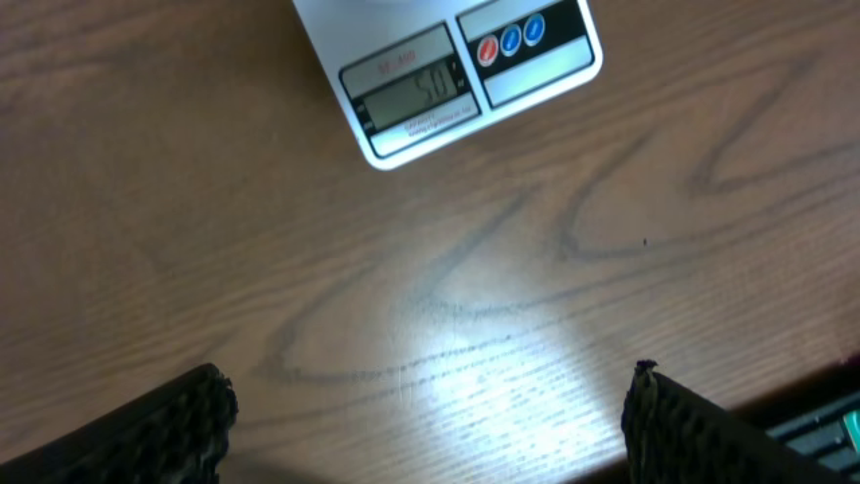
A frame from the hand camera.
Input: Where do I need to move, side to side and up and down, to be pointing at the display at (425, 88)? Use mm.
Output: left by 4, up by 42
Input: If I want the fingers aimed exactly at the scale at (440, 66), how do I shift them without going forward? Use mm.
Output: right by 4, up by 53
Input: Estimate how much forward motion is left before the fingertips draw even with the display at (425, 88). Use mm. Digits only.
Output: 194
